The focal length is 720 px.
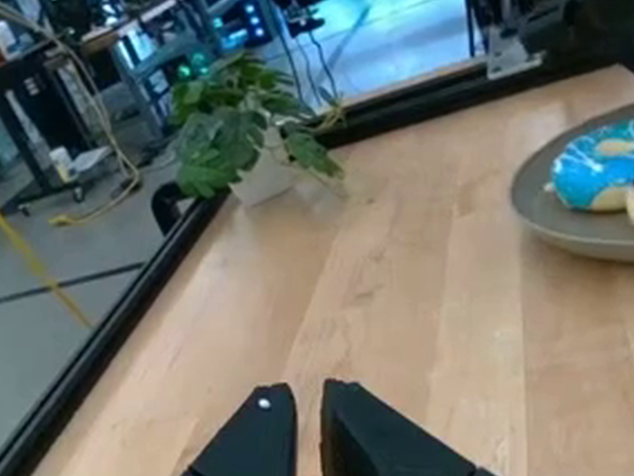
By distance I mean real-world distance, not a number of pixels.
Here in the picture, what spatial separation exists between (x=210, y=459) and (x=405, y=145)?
0.652 metres

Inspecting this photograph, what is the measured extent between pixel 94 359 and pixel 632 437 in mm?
379

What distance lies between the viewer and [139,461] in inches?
16.33

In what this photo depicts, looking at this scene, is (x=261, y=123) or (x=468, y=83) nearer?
(x=261, y=123)

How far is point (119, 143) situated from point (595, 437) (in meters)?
4.439

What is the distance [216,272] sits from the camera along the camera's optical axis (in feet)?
2.026

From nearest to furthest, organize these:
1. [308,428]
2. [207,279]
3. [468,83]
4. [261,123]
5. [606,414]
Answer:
[606,414] → [308,428] → [207,279] → [261,123] → [468,83]

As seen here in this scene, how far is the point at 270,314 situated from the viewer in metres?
0.515

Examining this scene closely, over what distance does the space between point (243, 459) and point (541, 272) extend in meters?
0.386

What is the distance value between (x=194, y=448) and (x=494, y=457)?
0.172 meters

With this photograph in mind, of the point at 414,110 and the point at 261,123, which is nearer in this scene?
the point at 261,123

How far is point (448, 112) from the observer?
29.40 inches

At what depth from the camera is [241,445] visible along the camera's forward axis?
7.9cm

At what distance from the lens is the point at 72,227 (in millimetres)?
3934

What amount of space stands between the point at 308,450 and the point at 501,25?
60.8 cm

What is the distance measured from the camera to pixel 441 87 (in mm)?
780

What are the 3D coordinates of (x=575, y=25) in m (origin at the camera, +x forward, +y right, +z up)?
(0.442, 0.147, 0.122)

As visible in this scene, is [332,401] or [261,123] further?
[261,123]

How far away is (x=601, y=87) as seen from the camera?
2.145 ft

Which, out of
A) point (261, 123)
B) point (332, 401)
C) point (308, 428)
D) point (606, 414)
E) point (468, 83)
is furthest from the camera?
point (468, 83)

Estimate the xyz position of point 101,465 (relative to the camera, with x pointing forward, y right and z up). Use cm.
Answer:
(42.3, -13.3, -14.0)

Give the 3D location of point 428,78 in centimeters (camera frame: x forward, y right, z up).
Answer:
(80.5, 11.6, 17.1)

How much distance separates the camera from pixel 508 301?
0.423 meters
